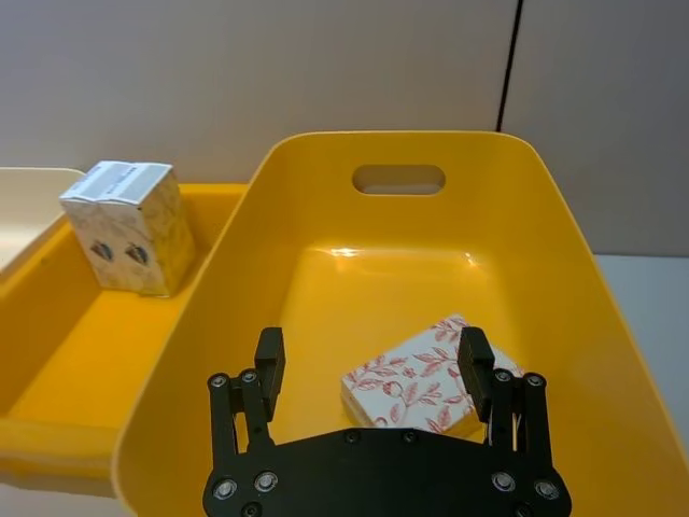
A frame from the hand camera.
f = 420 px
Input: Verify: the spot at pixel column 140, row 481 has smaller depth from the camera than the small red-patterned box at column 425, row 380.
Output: yes
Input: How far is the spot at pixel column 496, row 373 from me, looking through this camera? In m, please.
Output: 0.148 m
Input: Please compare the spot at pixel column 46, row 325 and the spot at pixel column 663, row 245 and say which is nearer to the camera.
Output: the spot at pixel column 46, row 325
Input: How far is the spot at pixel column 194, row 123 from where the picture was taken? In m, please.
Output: 0.366 m
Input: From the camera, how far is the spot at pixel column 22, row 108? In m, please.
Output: 0.378 m
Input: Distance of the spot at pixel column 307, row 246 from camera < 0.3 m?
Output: no
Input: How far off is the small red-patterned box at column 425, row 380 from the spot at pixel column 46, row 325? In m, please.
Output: 0.290 m
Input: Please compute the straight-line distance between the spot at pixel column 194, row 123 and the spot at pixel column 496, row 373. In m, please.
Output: 0.327 m
